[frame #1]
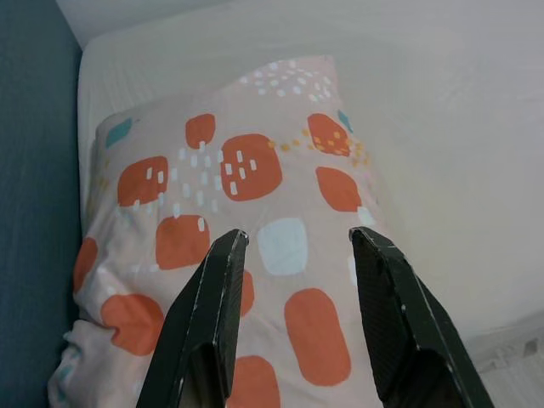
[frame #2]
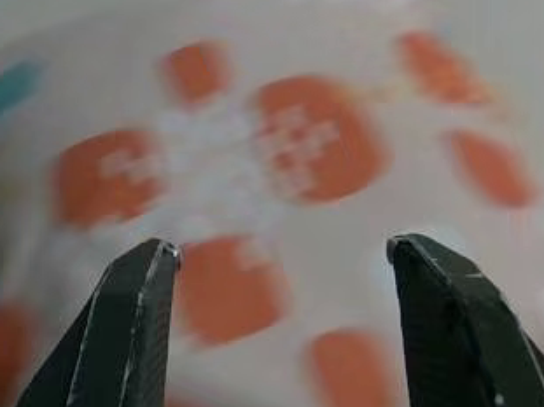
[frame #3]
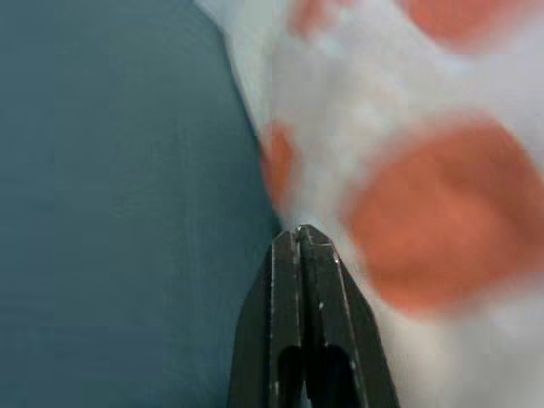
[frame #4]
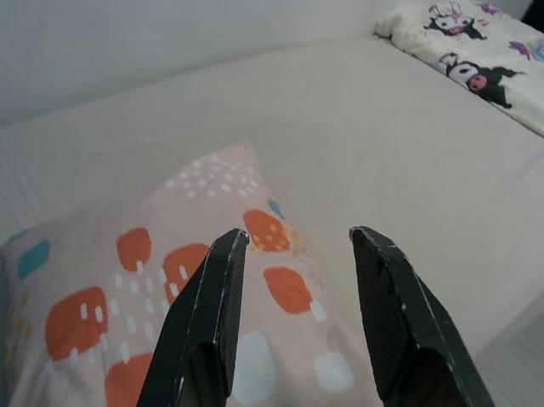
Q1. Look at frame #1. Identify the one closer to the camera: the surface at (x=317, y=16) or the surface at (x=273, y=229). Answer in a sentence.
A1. That's the surface at (x=273, y=229).

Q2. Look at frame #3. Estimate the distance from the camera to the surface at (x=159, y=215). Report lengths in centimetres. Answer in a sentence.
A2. The camera is 19.3 centimetres from the surface at (x=159, y=215).

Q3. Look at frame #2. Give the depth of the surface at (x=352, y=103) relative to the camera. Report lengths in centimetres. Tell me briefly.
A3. Roughly 40.1 centimetres from the viewpoint.

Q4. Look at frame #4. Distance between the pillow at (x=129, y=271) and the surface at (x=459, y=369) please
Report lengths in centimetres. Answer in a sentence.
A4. It's about 34.1 centimetres.

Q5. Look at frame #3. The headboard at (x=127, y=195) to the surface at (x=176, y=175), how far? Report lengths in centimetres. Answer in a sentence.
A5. It comes to 4.1 centimetres.

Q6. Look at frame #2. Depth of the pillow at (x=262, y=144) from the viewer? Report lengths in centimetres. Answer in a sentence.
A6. It's about 38.1 centimetres away.

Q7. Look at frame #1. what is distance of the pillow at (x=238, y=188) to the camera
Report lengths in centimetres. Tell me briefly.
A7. Looks like 35.8 centimetres.

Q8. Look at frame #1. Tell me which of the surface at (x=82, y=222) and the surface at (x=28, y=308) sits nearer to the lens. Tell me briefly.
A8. Closer: the surface at (x=28, y=308)

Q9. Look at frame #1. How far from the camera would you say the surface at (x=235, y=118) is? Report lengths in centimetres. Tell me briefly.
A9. Roughly 41.5 centimetres.

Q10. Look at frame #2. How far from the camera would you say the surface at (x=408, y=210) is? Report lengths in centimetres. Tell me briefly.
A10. Maybe 36.1 centimetres.

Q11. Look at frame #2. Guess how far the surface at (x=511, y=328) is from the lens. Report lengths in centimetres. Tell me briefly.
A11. Close to 8.5 centimetres.

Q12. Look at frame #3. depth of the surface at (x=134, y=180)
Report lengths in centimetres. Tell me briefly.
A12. Estimated at 19.6 centimetres.

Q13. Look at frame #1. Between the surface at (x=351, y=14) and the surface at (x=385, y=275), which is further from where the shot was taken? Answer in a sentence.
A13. The surface at (x=351, y=14) is the farther one.

